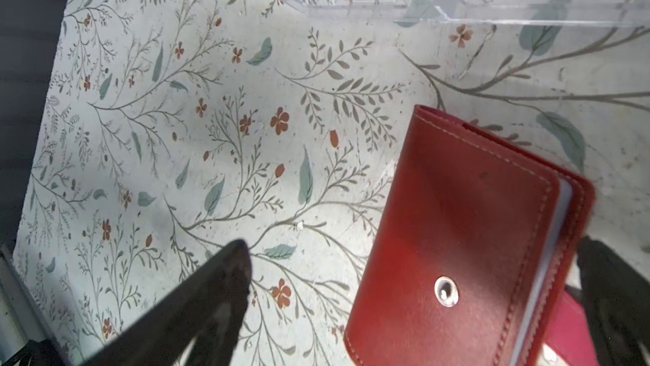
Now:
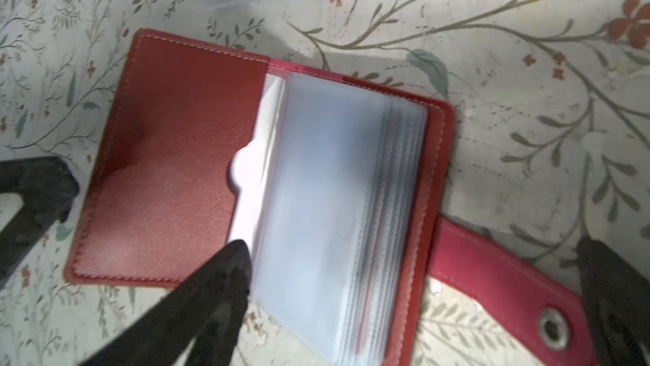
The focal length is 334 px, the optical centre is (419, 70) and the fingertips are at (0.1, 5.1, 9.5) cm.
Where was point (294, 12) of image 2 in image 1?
[409, 42]
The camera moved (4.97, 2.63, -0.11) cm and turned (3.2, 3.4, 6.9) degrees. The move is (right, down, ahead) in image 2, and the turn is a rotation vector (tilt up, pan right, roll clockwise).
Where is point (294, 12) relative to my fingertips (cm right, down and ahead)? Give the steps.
In image 1: (409, 42)
Lens distortion: small
Without the rotation = (409, 42) rotated by (-3.2, -3.4, -6.9) degrees = (387, 63)
Parallax in x = 387 - 294 = 93 px
Pixels from centre = 387 - 419 = -32 px
Depth = (focal length · move right - pixels from centre · move ahead) / parallax = (334 · 4.97 - (-32) · (-0.11)) / 93 = (1659.98 - 3.52) / 93 = 1656.46 / 93 = 17.8 cm
Right of the camera ≈ -6.6 cm
Down from the camera ≈ -2.9 cm
Offset = (right, down, depth) - fingertips = (-6.6, -2.9, 17.8) - (0.1, 5.1, 9.5) = (-6.7, -8.0, 8.3) cm
Between the fingers? no
